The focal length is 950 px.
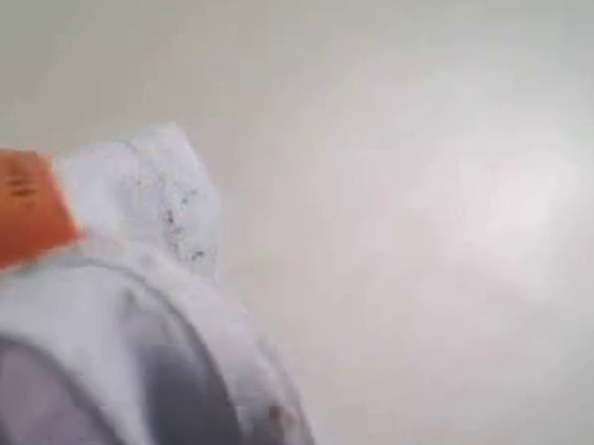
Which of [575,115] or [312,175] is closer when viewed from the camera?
[312,175]

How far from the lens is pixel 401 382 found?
0.300 m

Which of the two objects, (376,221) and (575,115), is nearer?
(376,221)

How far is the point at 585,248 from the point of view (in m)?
0.390

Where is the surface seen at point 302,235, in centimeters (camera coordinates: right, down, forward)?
(0.2, 0.4, 30.4)

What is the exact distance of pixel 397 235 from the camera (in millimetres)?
330

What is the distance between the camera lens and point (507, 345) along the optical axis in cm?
33.6

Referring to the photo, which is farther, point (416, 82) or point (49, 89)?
point (416, 82)

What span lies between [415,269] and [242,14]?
0.352ft

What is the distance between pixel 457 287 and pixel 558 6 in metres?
0.195

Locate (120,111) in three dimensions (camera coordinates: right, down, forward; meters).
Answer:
(-0.053, -0.033, 0.286)

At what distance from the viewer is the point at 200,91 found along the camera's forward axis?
308 millimetres

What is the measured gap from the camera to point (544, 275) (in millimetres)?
365

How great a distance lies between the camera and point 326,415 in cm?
27.7

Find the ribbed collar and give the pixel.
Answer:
(213, 331)

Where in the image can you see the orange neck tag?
(14,207)

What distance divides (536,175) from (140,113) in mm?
179

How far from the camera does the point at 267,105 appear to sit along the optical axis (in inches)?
12.71

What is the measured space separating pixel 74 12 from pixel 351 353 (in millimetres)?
135
